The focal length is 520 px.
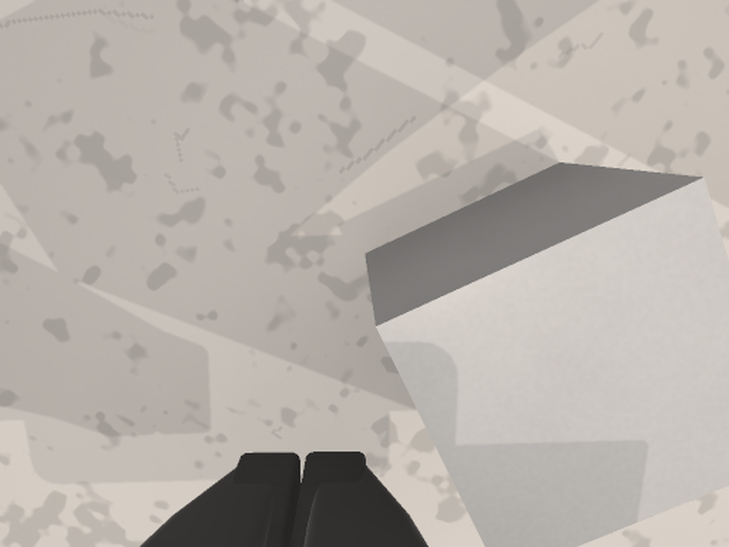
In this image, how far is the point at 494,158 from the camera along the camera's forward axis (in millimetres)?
92

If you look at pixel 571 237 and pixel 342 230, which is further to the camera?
pixel 342 230

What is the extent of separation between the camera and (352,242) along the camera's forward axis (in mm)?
95

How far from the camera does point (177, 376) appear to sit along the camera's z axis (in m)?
0.101

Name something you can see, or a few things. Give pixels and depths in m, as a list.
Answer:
- cube (567, 349): 0.060 m

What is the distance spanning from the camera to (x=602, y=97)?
0.090 m

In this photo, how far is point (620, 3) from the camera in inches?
3.40

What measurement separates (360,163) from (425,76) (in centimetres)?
1.8

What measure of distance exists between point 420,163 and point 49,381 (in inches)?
3.25

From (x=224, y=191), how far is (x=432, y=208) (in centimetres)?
3.8

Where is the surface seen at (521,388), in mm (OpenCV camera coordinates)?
(19, 14, 61)

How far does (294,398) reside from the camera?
0.337 feet

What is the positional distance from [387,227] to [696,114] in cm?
5.8

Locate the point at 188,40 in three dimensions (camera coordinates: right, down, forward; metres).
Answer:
(-0.029, -0.039, 0.086)

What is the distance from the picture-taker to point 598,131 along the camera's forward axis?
0.300ft

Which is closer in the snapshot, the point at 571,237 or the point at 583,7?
the point at 571,237

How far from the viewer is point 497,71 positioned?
0.290ft
